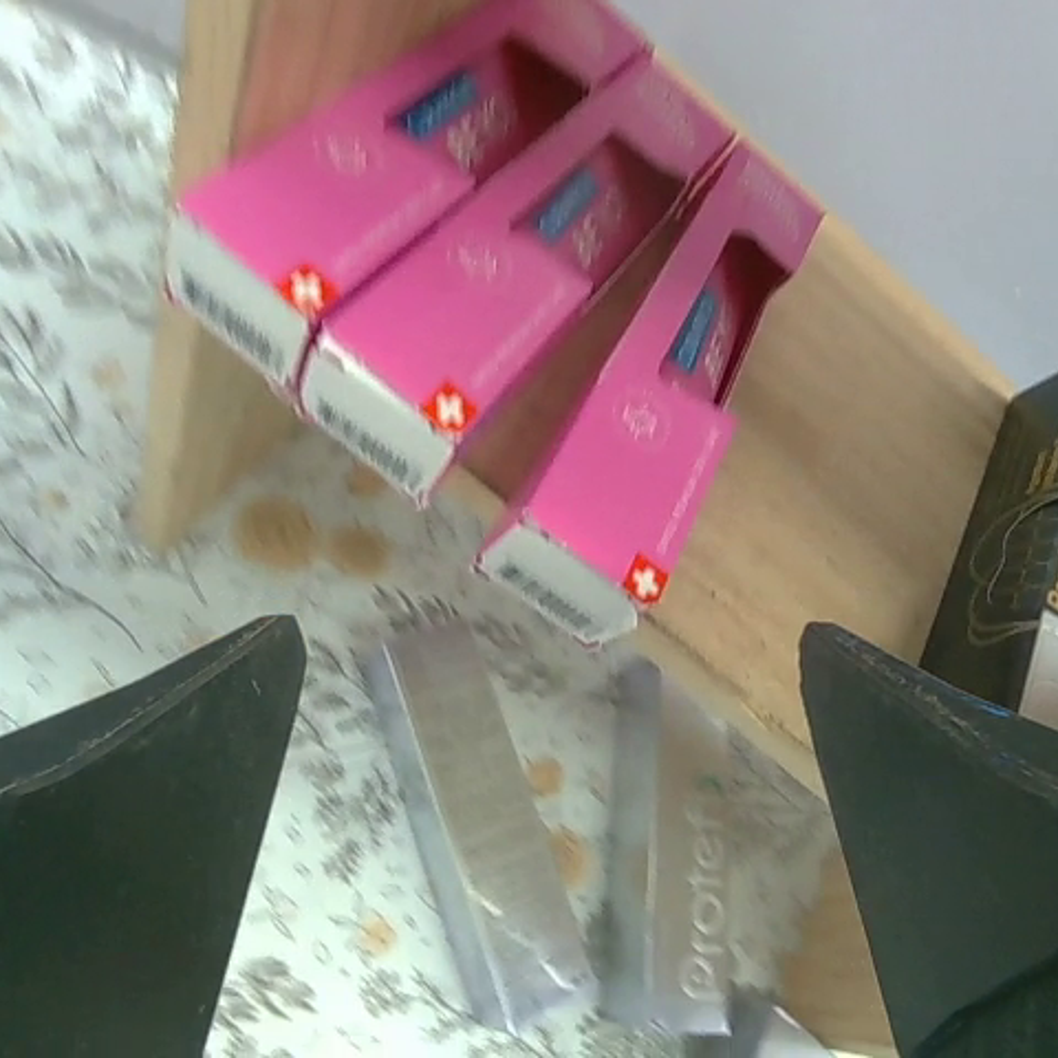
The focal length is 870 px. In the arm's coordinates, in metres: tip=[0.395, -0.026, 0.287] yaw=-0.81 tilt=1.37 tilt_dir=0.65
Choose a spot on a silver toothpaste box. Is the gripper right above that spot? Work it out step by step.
Silver toothpaste box: pixel (481, 836)
Spot straight below the gripper: (257, 833)
Offset right in the picture ≈ 0.084 m
Offset up in the picture ≈ 0.000 m
Picture right, in the arm's axes = (cos(yaw), sin(yaw)) = (cos(-0.81), sin(-0.81)) = (0.689, -0.724)
Picture up, in the arm's axes = (-sin(yaw), cos(yaw)) = (0.724, 0.689)
Move = offset right × picture right + offset up × picture up = 0.084 × (0.689, -0.724) + 0.000 × (0.724, 0.689) = (0.058, -0.061) m
New position = tip + move = (0.395, -0.026) + (0.058, -0.061) = (0.453, -0.087) m
Length of the move = √(0.058² + (-0.061)²) = 0.084 m
Lined up (within 0.02 m)? 0.084 ≥ 0.02, so no
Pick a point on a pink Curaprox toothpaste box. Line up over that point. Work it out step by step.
Pink Curaprox toothpaste box: pixel (281, 232)
Spot straight below the gripper: (257, 833)
Offset right in the picture ≈ -0.054 m (as if seen from straight overhead; perspective puts the point's pixel right of the landing spot)
Offset up in the picture ≈ 0.085 m
Picture right, in the arm's axes = (cos(yaw), sin(yaw)) = (cos(-0.81), sin(-0.81)) = (0.689, -0.724)
Picture up, in the arm's axes = (-sin(yaw), cos(yaw)) = (0.724, 0.689)
Move = offset right × picture right + offset up × picture up = -0.054 × (0.689, -0.724) + 0.085 × (0.724, 0.689) = (0.024, 0.098) m
New position = tip + move = (0.395, -0.026) + (0.024, 0.098) = (0.419, 0.072) m
Length of the move = √(0.024² + 0.098²) = 0.101 m
Lined up before the move (within 0.02 m)? 0.101 ≥ 0.02, so no
